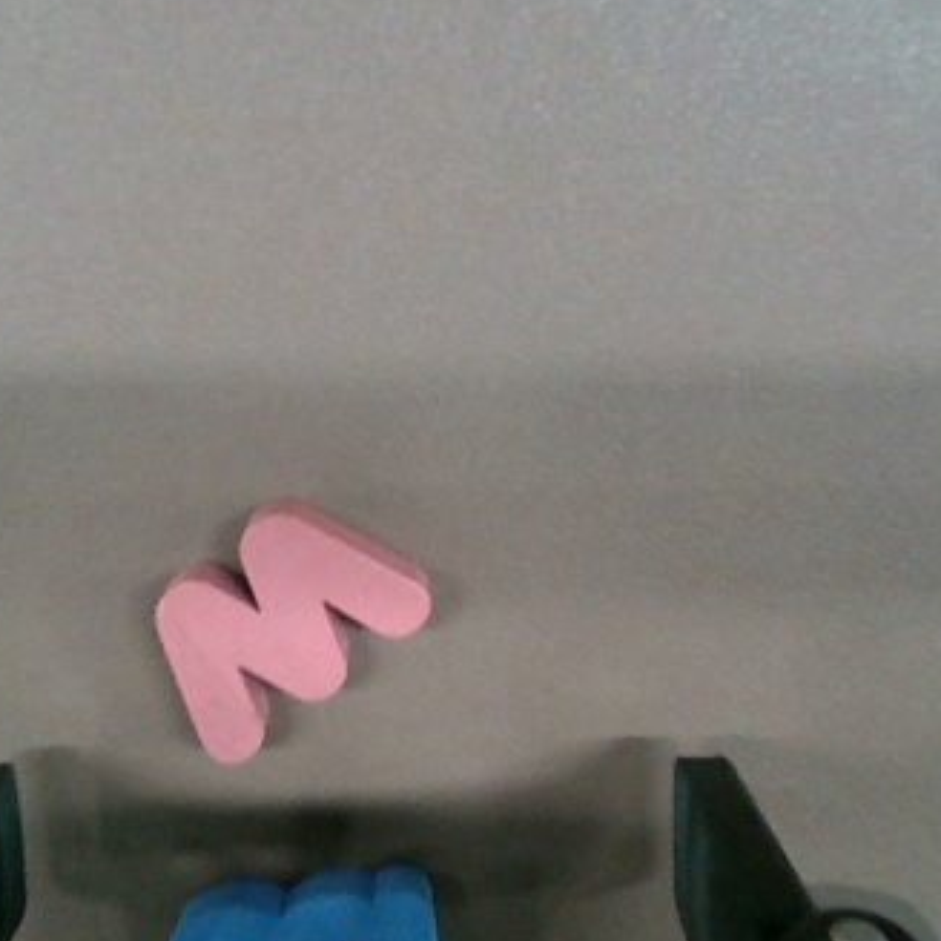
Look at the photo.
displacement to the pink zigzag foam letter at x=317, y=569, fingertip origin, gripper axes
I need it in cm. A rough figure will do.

Left: 0 centimetres / up: 4 centimetres / back: 2 centimetres

